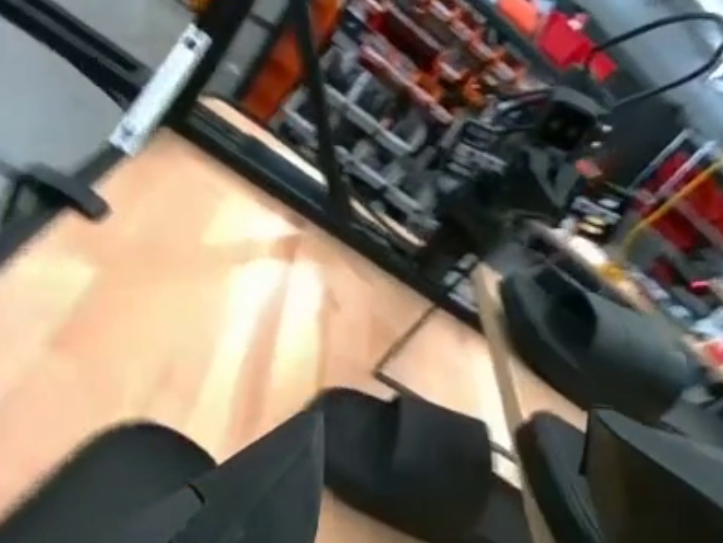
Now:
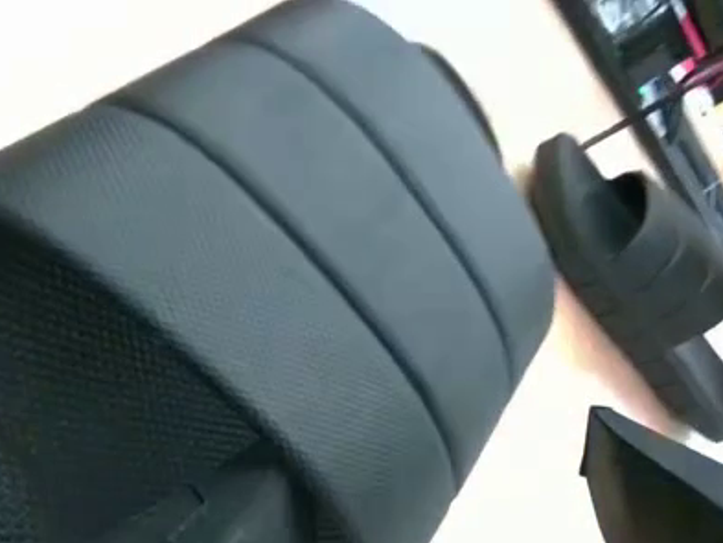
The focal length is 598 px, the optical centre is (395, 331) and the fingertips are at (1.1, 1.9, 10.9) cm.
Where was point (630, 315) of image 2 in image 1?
[418, 514]
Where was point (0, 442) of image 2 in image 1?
out of view
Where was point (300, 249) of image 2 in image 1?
out of view
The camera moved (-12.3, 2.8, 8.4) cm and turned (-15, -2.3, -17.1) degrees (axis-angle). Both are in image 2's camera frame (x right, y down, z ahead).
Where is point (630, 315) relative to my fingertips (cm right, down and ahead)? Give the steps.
In image 1: (418, 514)
Lens distortion: small
Without the rotation = (418, 514) rotated by (15, 2.3, 17.1) degrees = (410, 357)
Disparity in x = 410 − 630 = -220 px
Pixels from centre = 410 − 395 = 15 px
Depth = (focal length × move right − pixels from centre × move ahead) ÷ disparity = (598 × (-12.3) − 15 × 8.4) ÷ (-220) = (-7355.4 − 126) ÷ (-220) = -7481.4 ÷ (-220) = 34.0 cm
Right of the camera = (x − centre x) × depth ÷ focal length = (630 − 395) × 34.0 ÷ 598 = 13.4 cm
Down from the camera = (y − centre y) × depth ÷ focal length = (315 − 331) × 34.0 ÷ 598 = -0.9 cm
From the fingertips = (right, down, depth) − fingertips = (13.4, -0.9, 34.0) − (1.1, 1.9, 10.9) = (12.3, -2.8, 23.1) cm
Would closing now pinch that exact spot? no
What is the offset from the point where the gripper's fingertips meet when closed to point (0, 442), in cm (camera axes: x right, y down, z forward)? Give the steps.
In image 1: out of view, so can't triangulate
Estimated depth ≈ 9.8 cm
Right of the camera = (x − centre x) × depth ÷ focal length = (0 − 395) × 9.8 ÷ 598 = -6.5 cm
Down from the camera = (y − centre y) × depth ÷ focal length = (442 − 331) × 9.8 ÷ 598 = 1.8 cm
From the fingertips = (right, down, depth) − fingertips = (-6.5, 1.8, 9.8) − (1.1, 1.9, 10.9) = (-7.6, -0.1, -1.1) cm
Would closing now pinch that exact spot? no
